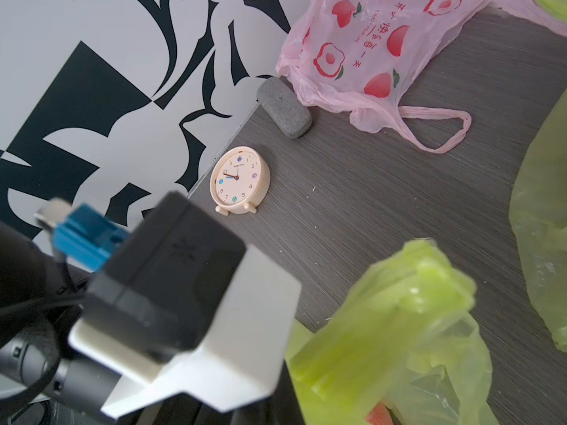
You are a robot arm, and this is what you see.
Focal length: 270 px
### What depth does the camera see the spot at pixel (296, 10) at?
Close to 61.2 cm.

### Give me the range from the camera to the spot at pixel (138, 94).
I'd say 49.5 cm.

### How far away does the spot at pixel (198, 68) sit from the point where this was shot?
Around 54.1 cm.

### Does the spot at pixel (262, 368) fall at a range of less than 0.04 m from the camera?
nope

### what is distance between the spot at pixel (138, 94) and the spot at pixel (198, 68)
Best guess: 12.8 cm.

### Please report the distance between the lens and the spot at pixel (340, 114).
It's 49.3 cm away.

